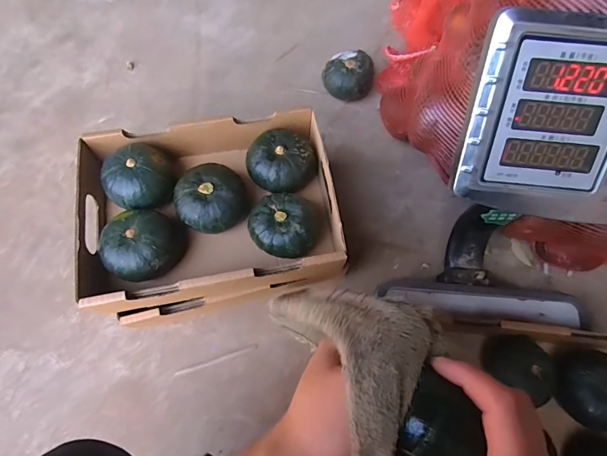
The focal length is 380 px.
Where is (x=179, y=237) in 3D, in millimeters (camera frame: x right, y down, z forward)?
(-153, 11, 465)

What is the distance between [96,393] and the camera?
56.6cm

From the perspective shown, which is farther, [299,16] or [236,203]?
[299,16]

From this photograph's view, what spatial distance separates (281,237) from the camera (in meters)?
0.454

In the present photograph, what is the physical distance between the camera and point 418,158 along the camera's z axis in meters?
0.696

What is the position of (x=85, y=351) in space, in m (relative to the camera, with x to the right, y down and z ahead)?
(-0.336, 0.190, 0.584)

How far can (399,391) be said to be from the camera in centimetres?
20.8

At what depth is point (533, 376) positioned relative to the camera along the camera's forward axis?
1.435 ft

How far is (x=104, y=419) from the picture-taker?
0.540 metres

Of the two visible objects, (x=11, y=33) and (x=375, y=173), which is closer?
(x=375, y=173)

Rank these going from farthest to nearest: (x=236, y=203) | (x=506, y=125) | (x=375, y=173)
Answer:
(x=375, y=173) → (x=236, y=203) → (x=506, y=125)

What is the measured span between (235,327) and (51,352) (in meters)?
0.281

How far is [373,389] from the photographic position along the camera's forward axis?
0.203 meters

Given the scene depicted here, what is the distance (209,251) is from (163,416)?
10.53 inches

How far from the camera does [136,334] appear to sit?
1.931 feet

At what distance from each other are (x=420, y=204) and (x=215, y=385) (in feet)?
1.482

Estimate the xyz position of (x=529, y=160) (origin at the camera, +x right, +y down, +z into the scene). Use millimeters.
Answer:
(200, -60, 335)

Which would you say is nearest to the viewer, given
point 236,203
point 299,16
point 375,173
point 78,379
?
point 236,203

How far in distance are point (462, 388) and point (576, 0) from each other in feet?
1.553

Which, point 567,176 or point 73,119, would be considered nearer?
point 567,176

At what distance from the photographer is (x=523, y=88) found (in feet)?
1.012

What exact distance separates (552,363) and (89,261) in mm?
566

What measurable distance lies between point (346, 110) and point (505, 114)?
0.435 meters
